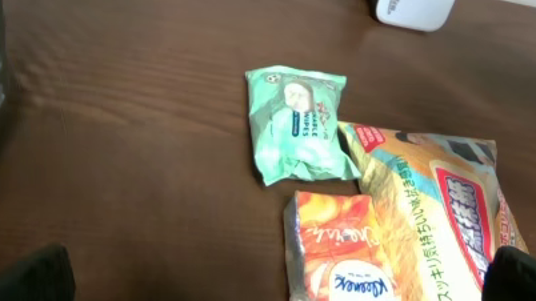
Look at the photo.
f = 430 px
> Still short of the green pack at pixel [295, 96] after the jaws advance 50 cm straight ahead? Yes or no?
no
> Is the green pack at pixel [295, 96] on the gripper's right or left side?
right
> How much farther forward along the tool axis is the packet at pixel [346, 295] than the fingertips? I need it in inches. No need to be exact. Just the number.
4
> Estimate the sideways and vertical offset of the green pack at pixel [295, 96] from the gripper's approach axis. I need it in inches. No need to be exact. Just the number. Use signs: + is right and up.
[1, -2]
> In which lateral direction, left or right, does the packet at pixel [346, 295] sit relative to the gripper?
right
